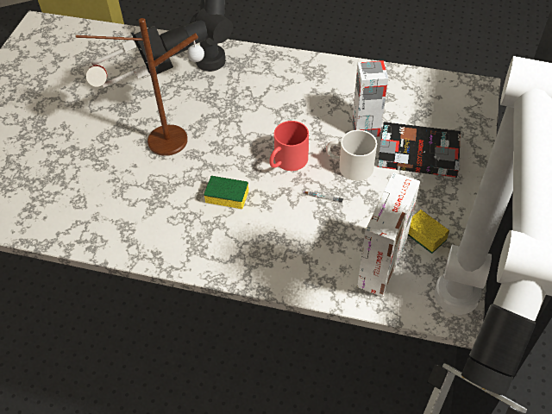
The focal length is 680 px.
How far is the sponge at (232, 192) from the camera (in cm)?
163.5
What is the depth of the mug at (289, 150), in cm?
168.6
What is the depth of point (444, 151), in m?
1.693
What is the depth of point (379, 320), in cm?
144.2
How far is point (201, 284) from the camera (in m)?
1.506
